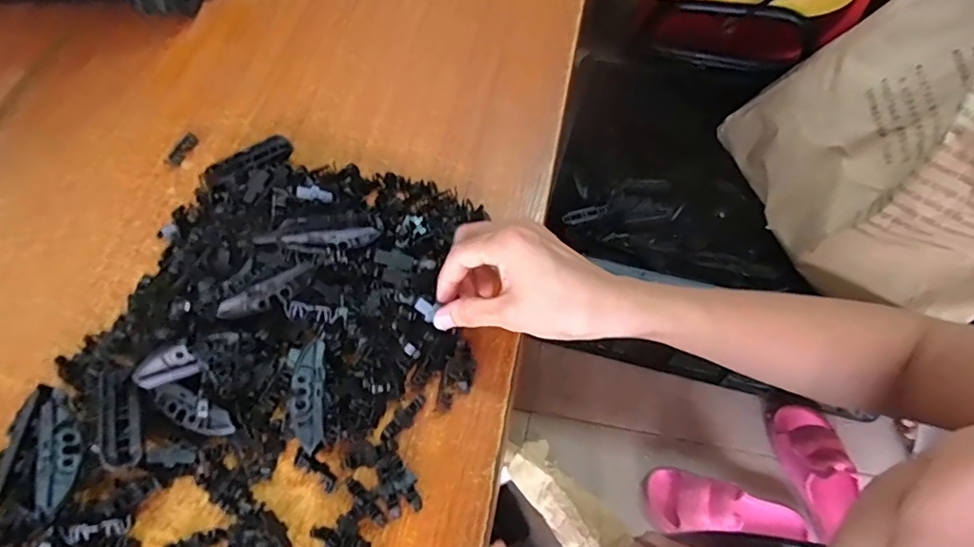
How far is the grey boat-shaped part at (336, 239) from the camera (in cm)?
38.4
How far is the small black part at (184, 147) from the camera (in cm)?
46.7
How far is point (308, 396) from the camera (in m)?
0.340
